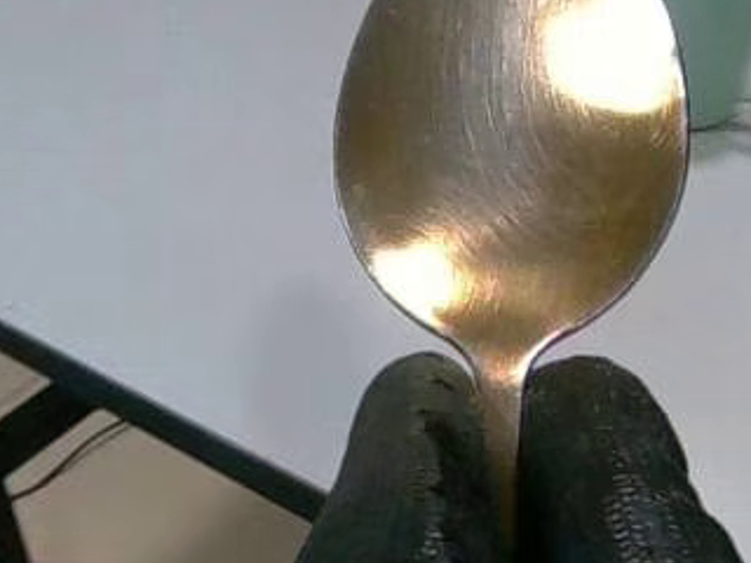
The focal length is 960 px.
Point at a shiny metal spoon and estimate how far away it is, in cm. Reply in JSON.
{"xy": [510, 113], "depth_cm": 11.1}
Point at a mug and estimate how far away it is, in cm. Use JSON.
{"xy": [719, 8], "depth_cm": 37.1}
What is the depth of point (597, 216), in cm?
10.8
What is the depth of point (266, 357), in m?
0.283
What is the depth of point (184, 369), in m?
0.278
